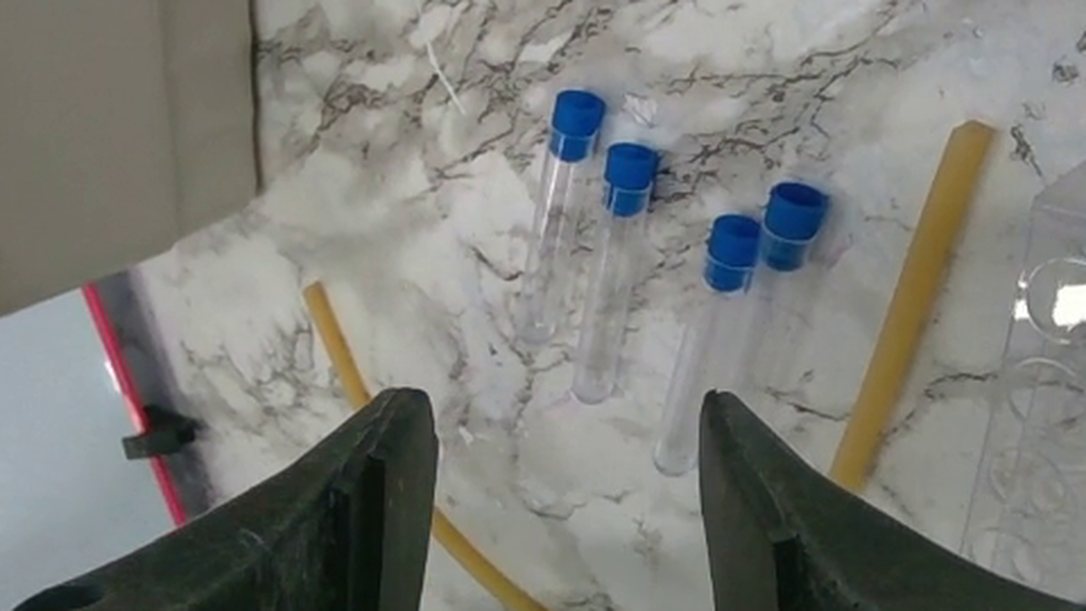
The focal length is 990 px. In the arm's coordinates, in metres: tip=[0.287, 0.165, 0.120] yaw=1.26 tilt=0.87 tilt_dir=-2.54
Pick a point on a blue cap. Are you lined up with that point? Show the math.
Blue cap: at (575, 107)
Going straight down, the gripper lands at: (898, 236)
Error right in the image: about -0.090 m
Error up in the image: about 0.018 m
Image right, in the arm's axes = (cos(yaw), sin(yaw)) = (cos(1.26), sin(1.26)) = (0.306, 0.952)
Image up, in the arm's axes = (-sin(yaw), cos(yaw)) = (-0.952, 0.306)
Move = error right * image right + error up * image up = -0.090 * (0.306, 0.952) + 0.018 * (-0.952, 0.306) = (-0.045, -0.080) m
Target = tip + move = (0.287, 0.165) + (-0.045, -0.080) = (0.242, 0.085) m
Distance to move = sqrt((-0.045)^2 + (-0.080)^2) = 0.092 m
Lined up (within 0.02 m)? 0.092 >= 0.02, so no
